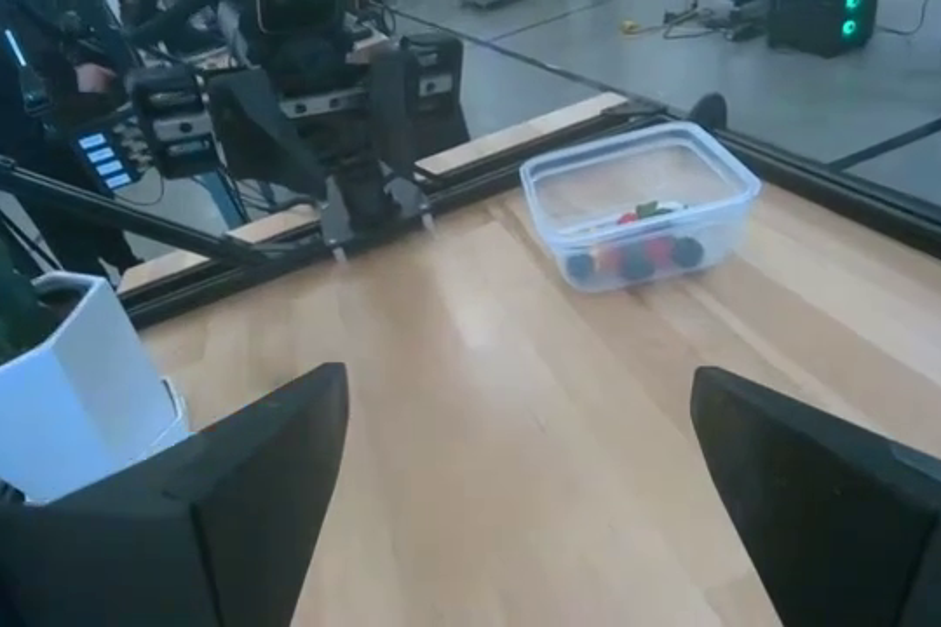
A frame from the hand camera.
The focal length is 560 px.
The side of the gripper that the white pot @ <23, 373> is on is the left.
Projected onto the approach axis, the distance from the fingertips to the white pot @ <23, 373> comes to 0.207 m.
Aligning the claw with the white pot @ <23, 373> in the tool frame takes 0.281 m left and 0.099 m down.
